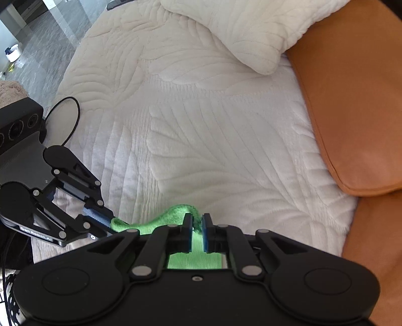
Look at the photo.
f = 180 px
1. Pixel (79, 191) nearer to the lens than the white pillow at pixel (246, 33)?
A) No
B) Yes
B
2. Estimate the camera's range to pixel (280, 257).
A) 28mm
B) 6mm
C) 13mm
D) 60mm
D
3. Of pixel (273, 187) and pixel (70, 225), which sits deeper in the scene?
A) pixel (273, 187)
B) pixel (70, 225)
A
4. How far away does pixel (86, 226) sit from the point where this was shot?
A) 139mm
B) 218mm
A
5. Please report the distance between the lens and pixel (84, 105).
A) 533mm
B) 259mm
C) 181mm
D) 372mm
B
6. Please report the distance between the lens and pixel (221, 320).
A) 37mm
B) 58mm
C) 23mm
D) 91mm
A
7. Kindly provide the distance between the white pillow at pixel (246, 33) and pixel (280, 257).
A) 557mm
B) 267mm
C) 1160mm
B
